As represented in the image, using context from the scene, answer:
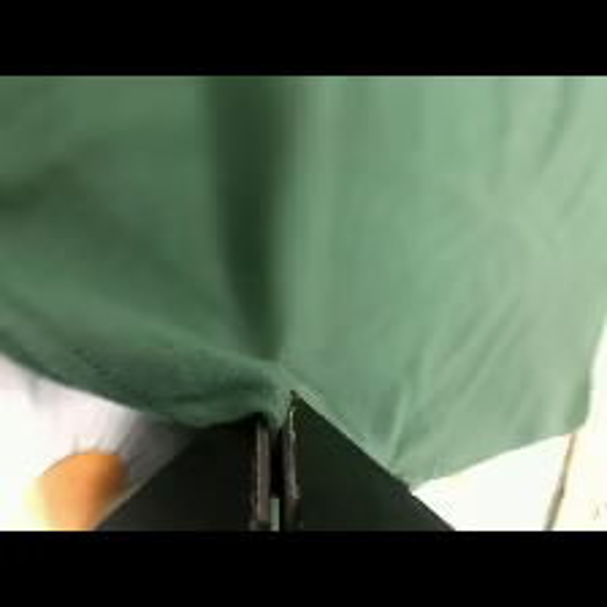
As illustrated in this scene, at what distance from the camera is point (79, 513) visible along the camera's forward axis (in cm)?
20.4

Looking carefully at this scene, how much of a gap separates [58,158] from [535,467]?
52.6cm

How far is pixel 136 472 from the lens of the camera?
8.61 inches

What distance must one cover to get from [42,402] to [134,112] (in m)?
0.086

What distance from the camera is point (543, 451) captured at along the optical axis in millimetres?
584

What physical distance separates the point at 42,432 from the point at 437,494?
0.303 metres

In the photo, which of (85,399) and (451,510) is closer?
(85,399)

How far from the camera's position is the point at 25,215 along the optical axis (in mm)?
170

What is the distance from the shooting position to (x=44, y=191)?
0.564ft

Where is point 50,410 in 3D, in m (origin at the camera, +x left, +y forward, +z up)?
(0.068, 0.189, -0.028)

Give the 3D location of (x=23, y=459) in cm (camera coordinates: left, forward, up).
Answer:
(7.4, 18.6, -4.2)

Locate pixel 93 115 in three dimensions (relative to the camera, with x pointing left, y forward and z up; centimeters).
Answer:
(5.1, 17.5, 5.4)

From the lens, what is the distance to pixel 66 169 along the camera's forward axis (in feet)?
0.571

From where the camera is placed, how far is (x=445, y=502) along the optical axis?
0.438 meters

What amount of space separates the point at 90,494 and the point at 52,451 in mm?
22

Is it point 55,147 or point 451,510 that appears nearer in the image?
point 55,147

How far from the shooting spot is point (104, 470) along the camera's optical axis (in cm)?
20.9

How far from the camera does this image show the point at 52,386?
18.8 cm
